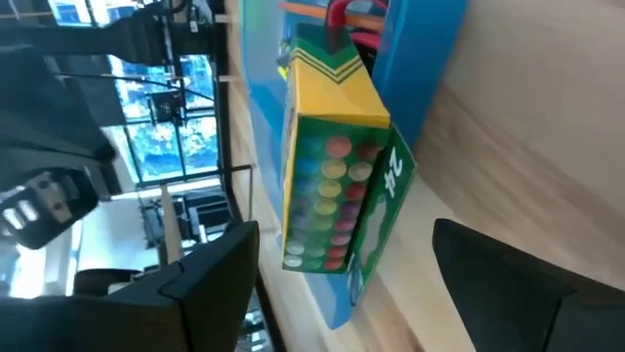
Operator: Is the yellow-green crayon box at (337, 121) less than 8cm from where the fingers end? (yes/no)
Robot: yes
